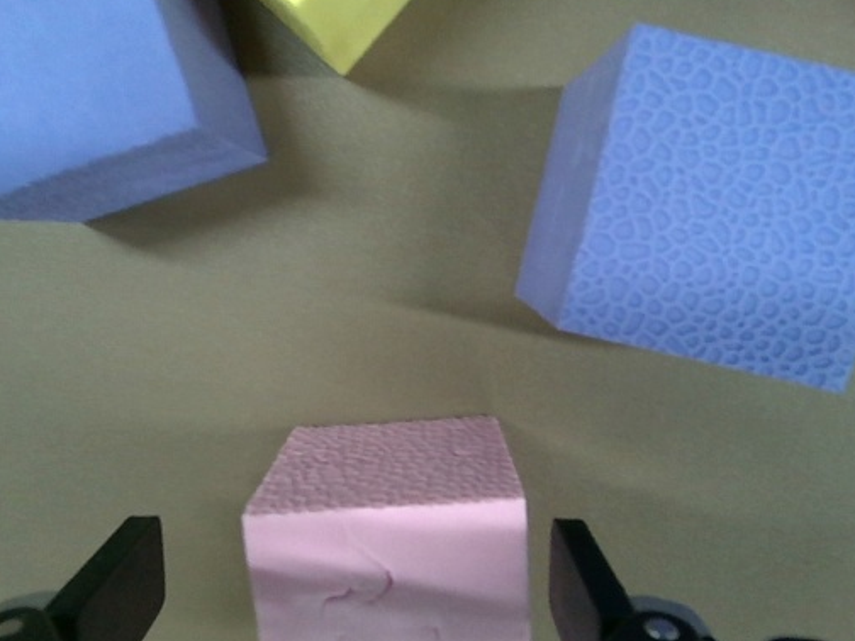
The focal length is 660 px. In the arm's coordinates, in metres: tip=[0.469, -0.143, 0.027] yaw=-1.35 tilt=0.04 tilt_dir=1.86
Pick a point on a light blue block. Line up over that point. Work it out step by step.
Light blue block: pixel (728, 182)
Where the gripper would land: (356, 555)
Error right in the picture: about 0.077 m
Error up in the picture: about 0.088 m
Picture right, in the arm's axes = (cos(yaw), sin(yaw)) = (cos(-1.35), sin(-1.35)) = (0.219, -0.976)
Picture up, in the arm's axes = (-sin(yaw), cos(yaw)) = (0.976, 0.219)
Move = error right * picture right + error up * picture up = 0.077 * (0.219, -0.976) + 0.088 * (0.976, 0.219) = (0.103, -0.056) m
Target = tip + move = (0.469, -0.143) + (0.103, -0.056) = (0.572, -0.199) m
Distance to move = sqrt(0.103^2 + (-0.056)^2) = 0.117 m
Lined up already (within 0.02 m)? 0.117 >= 0.02, so no
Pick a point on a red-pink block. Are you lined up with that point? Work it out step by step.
Red-pink block: pixel (385, 529)
Where the gripper would land: (356, 555)
Error right in the picture: about 0.009 m
Error up in the picture: about 0.018 m
Picture right, in the arm's axes = (cos(yaw), sin(yaw)) = (cos(-1.35), sin(-1.35)) = (0.219, -0.976)
Picture up, in the arm's axes = (-sin(yaw), cos(yaw)) = (0.976, 0.219)
Move = error right * picture right + error up * picture up = 0.009 * (0.219, -0.976) + 0.018 * (0.976, 0.219) = (0.020, -0.005) m
Target = tip + move = (0.469, -0.143) + (0.020, -0.005) = (0.489, -0.148) m
Distance to move = sqrt(0.020^2 + (-0.005)^2) = 0.021 m
Lined up (within 0.02 m)? 0.021 >= 0.02, so no
